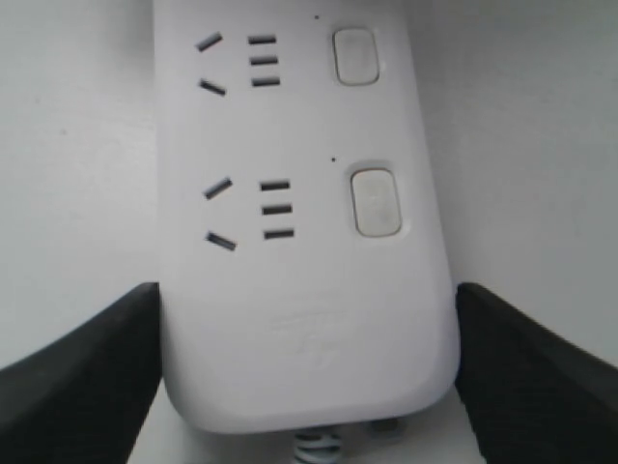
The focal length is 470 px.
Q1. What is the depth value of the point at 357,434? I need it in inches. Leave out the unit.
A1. 5.2

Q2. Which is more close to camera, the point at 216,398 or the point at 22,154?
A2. point at 216,398

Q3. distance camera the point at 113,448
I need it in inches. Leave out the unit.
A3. 3.7

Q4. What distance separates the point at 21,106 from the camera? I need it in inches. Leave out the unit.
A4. 6.2

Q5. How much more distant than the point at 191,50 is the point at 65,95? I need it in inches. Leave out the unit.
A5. 1.5

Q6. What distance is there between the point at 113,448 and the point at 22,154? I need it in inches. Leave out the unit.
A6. 4.0

